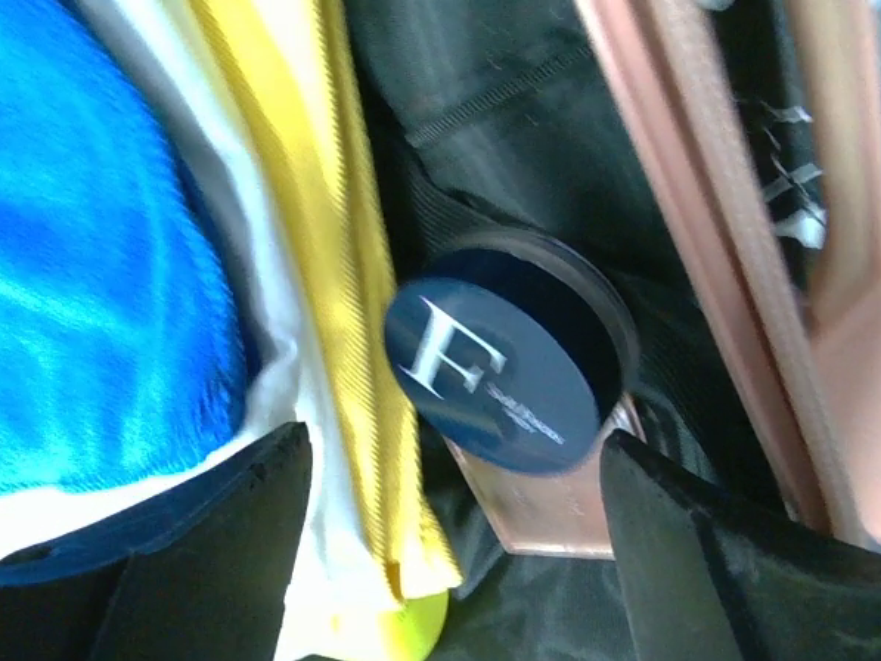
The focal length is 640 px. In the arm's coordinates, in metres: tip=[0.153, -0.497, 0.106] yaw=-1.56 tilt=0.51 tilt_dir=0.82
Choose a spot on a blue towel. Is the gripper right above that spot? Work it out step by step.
Blue towel: at (46, 360)
Going straight down, the gripper lands at: (478, 400)
Error right in the picture ≈ -0.110 m
Error up in the picture ≈ 0.006 m
Picture right, in the arm's axes = (cos(yaw), sin(yaw)) = (cos(-1.56), sin(-1.56)) = (0.011, -1.000)
Picture up, in the arm's axes = (-sin(yaw), cos(yaw)) = (1.000, 0.011)
Move = error right · picture right + error up · picture up = -0.110 · (0.011, -1.000) + 0.006 · (1.000, 0.011) = (0.005, 0.110) m
Target = tip + move = (0.153, -0.497) + (0.005, 0.110) = (0.158, -0.387) m
Distance to move = √(0.005² + 0.110²) = 0.110 m
Lined up (within 0.02 m)? 0.110 ≥ 0.02, so no
